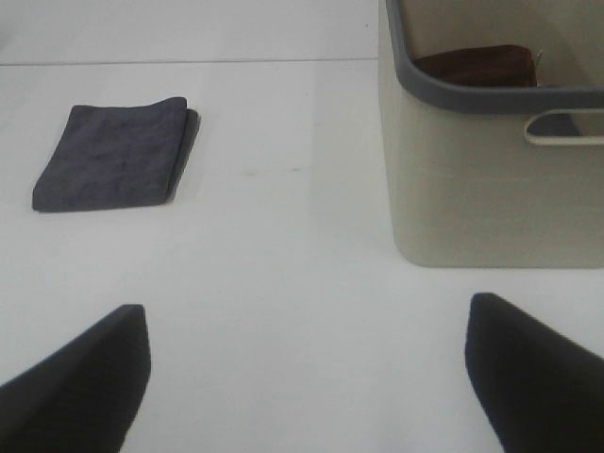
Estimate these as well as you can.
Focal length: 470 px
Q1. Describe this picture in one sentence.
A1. A dark folded cloth lies on a white surface to the left of a beige bin with a dark rim and something brown inside, with dark gripper fingers at the bottom corners.

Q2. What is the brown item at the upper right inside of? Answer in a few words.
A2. A beige bin with a dark rim

Q3. which one is more distant the spot at pixel column 180, row 154 or the beige basket seen at column 472, row 180
Return JSON.
A3. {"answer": "spot at pixel column 180, row 154"}

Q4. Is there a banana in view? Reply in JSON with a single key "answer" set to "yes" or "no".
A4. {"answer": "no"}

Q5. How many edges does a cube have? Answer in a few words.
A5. 12 edges

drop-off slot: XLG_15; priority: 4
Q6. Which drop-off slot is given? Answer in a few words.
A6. XLG_15

Q7. Tell me the distance from the camera to the spot at pixel column 472, row 353. Measure in inches. Return JSON.
A7. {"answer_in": 4.6}

